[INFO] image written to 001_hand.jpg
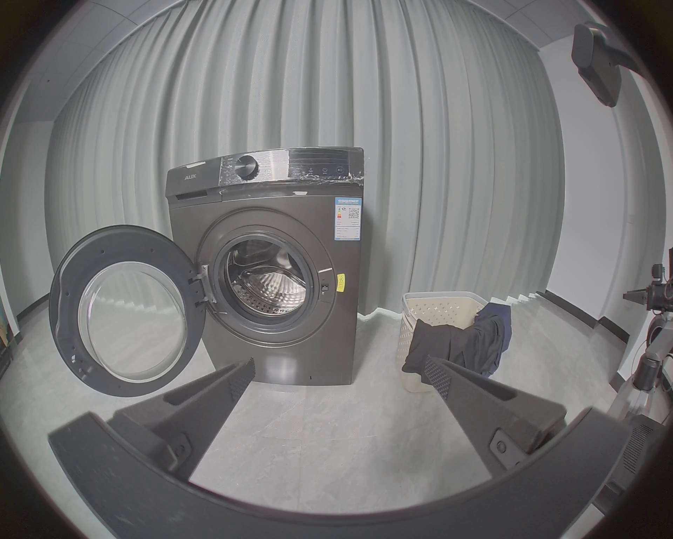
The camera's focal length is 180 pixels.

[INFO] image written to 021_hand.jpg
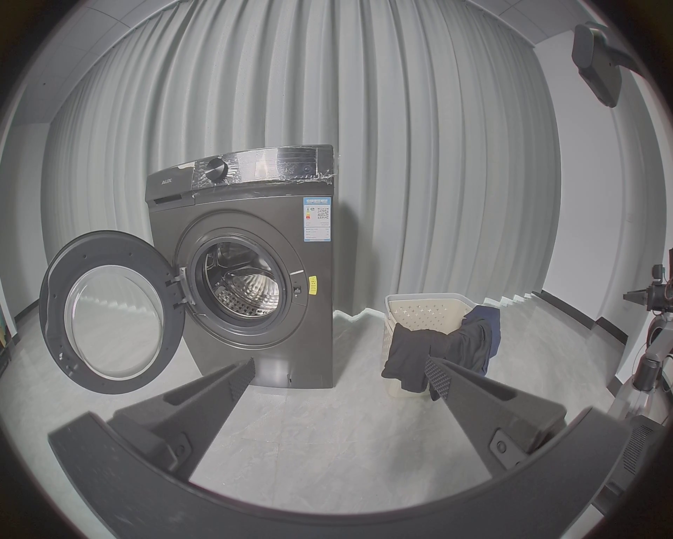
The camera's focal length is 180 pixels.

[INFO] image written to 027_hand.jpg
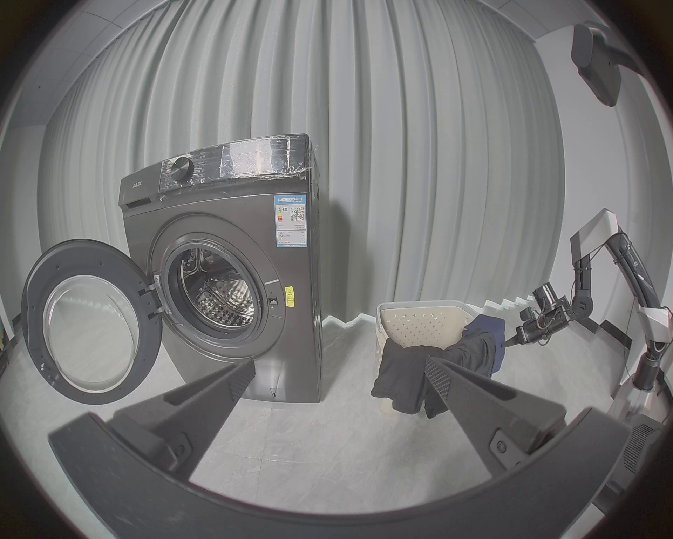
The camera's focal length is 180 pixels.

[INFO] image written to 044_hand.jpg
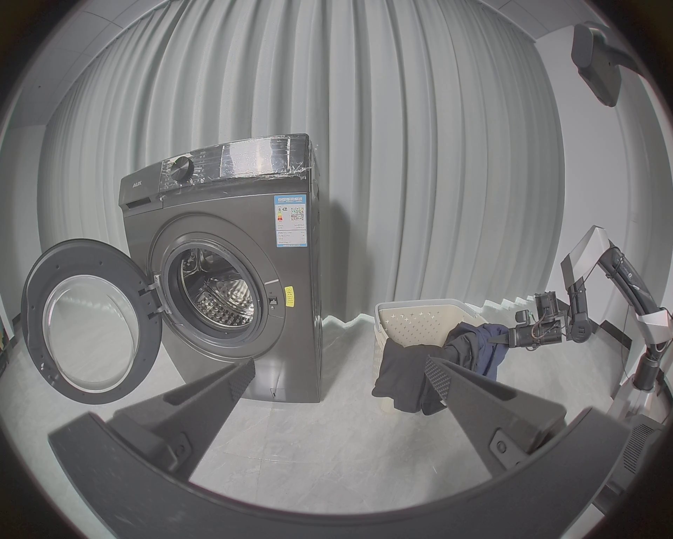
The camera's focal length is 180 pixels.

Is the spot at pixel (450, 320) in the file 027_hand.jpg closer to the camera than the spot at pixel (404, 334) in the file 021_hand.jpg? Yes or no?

no

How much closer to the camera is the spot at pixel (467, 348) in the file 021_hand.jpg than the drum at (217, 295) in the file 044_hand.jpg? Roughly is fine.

24 centimetres

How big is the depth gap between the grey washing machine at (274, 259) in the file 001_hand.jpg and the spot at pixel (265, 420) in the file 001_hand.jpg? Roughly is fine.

30 centimetres

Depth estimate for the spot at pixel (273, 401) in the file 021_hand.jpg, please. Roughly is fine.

60 centimetres

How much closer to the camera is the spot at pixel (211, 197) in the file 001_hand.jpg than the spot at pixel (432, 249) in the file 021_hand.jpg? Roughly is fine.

68 centimetres

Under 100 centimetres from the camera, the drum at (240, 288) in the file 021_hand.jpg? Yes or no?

yes

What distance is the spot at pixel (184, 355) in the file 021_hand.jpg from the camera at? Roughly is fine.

74 centimetres

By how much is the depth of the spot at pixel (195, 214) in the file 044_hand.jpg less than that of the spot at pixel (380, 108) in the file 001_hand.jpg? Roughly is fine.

40 centimetres

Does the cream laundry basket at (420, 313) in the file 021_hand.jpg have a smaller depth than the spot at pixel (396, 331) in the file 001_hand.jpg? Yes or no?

yes

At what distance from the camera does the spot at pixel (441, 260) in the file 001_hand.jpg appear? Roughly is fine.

113 centimetres

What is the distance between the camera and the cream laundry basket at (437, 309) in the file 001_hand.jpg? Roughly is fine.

76 centimetres

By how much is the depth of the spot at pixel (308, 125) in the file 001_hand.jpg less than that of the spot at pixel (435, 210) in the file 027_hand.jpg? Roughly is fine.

16 centimetres

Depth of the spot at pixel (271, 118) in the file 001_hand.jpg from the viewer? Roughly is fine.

78 centimetres

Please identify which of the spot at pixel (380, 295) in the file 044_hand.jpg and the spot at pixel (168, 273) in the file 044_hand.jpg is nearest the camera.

the spot at pixel (168, 273) in the file 044_hand.jpg

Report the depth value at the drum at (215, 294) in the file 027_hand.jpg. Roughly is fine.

71 centimetres

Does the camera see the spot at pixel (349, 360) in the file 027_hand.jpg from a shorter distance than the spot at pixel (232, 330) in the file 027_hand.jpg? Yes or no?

no

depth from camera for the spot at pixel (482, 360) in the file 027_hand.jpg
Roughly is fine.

40 centimetres

